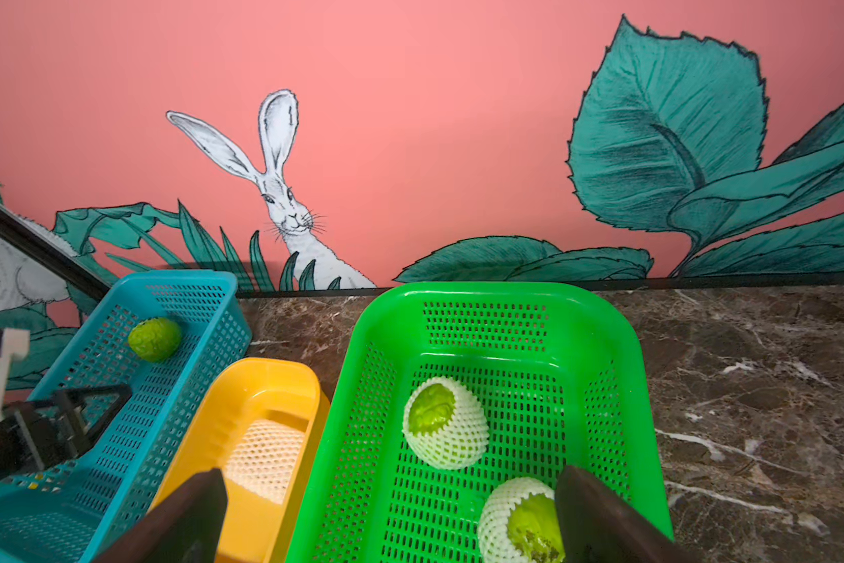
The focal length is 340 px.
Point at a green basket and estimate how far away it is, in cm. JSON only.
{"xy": [539, 346], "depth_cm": 38.3}
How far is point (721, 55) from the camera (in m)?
0.263
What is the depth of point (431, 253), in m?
0.486
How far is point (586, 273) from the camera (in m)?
0.455
